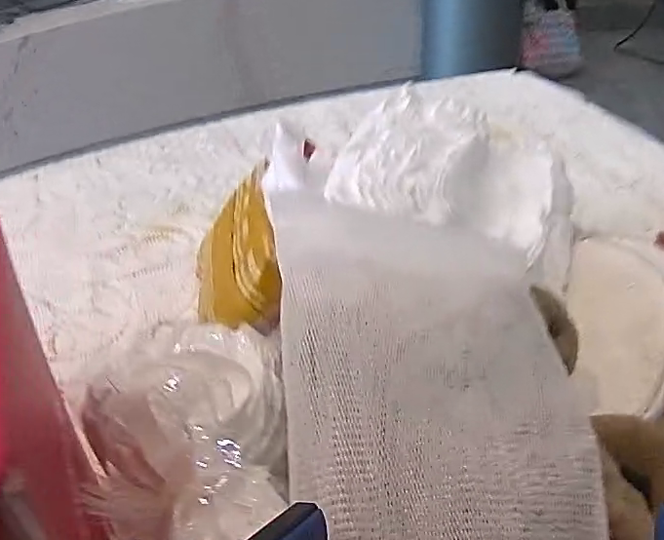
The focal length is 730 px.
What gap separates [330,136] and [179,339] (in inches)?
11.61

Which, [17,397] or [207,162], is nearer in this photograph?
[17,397]

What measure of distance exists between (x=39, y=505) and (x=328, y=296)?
0.106 meters

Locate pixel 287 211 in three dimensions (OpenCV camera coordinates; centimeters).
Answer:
(-1.5, -1.9, 23.7)

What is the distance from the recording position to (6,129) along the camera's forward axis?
1501mm

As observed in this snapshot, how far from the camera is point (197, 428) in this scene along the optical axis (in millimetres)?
194

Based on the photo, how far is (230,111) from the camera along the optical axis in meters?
1.680

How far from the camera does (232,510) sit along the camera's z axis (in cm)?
17.9

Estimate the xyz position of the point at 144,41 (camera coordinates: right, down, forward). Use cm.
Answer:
(-42.9, -50.4, 152.5)

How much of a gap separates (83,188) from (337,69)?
133.0 cm

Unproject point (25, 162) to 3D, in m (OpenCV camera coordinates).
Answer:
(-0.710, -0.254, 1.553)

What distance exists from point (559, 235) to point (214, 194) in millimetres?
215

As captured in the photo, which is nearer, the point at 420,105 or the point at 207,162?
the point at 420,105

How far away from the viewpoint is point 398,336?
0.199 metres

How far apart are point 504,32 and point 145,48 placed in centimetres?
80.6

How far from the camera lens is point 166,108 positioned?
1617mm

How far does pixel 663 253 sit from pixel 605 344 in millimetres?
47

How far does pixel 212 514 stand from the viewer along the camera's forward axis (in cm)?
17.9

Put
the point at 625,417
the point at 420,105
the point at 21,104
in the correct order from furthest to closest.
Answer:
the point at 21,104 > the point at 420,105 > the point at 625,417

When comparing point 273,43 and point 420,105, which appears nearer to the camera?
point 420,105

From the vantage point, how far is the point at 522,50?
65.26 inches

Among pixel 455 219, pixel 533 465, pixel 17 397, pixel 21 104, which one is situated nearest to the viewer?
pixel 17 397

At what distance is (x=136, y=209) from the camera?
429 mm
